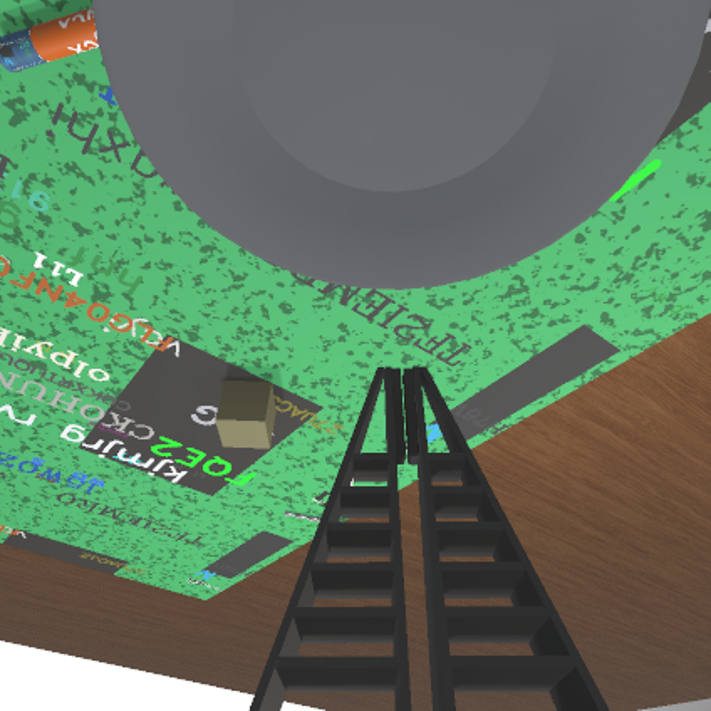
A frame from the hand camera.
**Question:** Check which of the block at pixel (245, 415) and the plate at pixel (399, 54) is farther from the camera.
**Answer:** The block is the farther one.

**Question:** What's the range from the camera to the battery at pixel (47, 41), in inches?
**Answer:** 10.0 inches from the camera.

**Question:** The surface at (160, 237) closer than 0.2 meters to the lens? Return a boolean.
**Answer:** false

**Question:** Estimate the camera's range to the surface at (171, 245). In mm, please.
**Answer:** I'd estimate 351 millimeters.

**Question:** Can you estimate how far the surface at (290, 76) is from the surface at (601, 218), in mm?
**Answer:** About 176 millimeters.

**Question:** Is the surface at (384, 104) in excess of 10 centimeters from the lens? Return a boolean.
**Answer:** true

